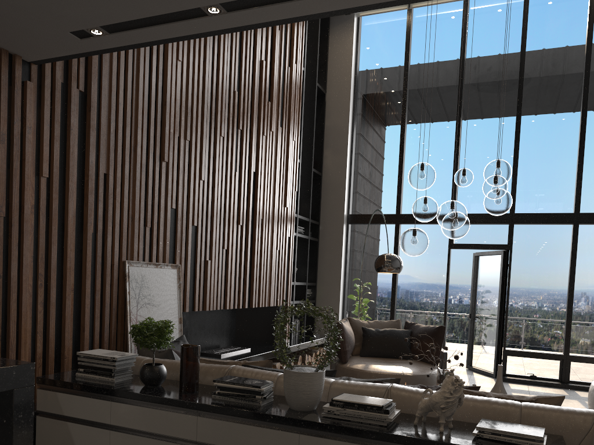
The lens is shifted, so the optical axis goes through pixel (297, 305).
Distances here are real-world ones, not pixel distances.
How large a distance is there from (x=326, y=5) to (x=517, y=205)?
6176mm

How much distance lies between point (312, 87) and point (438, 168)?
7.85ft

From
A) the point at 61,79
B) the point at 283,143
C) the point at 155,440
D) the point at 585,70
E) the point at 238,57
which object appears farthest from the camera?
the point at 585,70

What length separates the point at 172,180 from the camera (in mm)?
4580

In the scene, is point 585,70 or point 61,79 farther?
point 585,70

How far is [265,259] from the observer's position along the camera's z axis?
6392 millimetres

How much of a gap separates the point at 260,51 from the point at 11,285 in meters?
4.25

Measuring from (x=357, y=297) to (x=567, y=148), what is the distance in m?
3.83

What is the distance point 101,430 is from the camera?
289cm

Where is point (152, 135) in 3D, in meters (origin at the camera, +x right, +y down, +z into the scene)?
(-1.22, -1.43, 4.27)

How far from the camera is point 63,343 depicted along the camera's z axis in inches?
140

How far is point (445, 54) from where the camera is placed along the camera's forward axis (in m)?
8.00

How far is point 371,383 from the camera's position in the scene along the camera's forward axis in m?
2.79

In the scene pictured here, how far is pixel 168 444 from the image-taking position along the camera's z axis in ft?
8.92

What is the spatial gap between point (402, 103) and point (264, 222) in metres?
3.60

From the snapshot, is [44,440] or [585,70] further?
[585,70]

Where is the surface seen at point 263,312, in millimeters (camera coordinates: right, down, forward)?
(-452, 94, 6883)

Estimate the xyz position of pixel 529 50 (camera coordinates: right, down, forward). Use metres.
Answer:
(3.46, -3.78, 7.54)

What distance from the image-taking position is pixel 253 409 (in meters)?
2.54

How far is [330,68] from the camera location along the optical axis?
8.45 meters

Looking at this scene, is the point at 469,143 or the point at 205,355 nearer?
the point at 205,355

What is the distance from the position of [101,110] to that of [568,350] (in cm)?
680

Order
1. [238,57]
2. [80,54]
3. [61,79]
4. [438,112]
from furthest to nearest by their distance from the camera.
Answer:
[438,112], [238,57], [61,79], [80,54]
